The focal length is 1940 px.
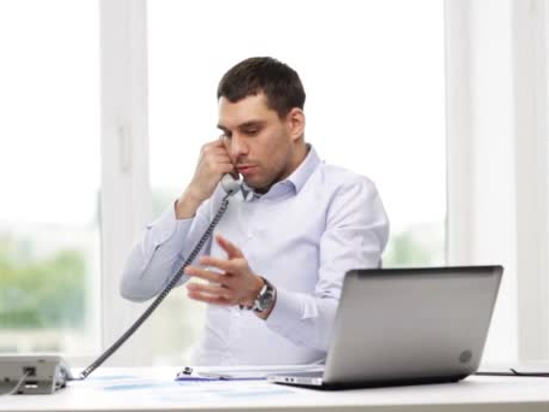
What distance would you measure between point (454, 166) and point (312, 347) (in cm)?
230

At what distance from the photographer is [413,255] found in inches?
255

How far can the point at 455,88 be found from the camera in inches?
255

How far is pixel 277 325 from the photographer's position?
159 inches

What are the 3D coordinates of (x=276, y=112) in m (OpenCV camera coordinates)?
(0.00, -0.23, 4.76)

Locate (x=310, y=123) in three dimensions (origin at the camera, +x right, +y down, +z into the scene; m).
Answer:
(0.12, -0.27, 6.35)

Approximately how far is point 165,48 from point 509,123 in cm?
112

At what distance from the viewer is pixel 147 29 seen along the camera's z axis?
617cm

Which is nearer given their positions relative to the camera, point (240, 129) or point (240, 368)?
point (240, 368)

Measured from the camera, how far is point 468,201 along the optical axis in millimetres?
6459

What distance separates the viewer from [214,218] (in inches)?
191

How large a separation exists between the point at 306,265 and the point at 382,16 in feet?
6.37

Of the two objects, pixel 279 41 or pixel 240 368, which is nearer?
pixel 240 368

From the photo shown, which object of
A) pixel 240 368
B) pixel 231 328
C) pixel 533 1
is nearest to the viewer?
pixel 240 368

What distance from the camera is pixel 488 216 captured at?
6.30m

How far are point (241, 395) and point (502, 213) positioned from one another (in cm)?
312

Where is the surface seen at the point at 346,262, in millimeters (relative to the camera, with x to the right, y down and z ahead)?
(165, 129, 4461)

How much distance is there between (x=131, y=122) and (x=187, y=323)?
2.25 feet

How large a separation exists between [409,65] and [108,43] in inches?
41.1

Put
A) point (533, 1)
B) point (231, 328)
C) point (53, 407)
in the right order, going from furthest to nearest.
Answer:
point (533, 1)
point (231, 328)
point (53, 407)

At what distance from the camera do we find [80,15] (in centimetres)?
615

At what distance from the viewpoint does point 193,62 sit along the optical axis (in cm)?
623
